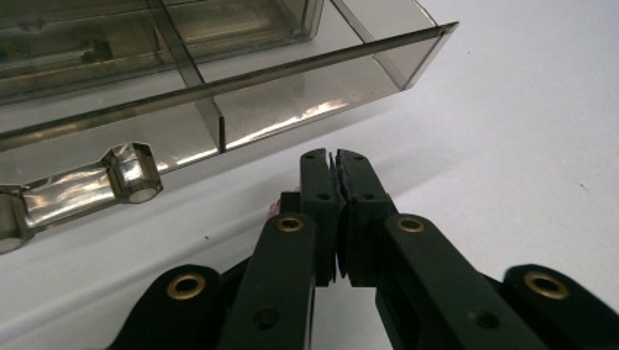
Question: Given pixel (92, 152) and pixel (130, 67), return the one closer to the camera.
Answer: Pixel (92, 152)

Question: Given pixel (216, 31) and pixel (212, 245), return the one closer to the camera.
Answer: Pixel (212, 245)

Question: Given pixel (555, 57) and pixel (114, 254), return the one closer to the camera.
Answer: Pixel (114, 254)

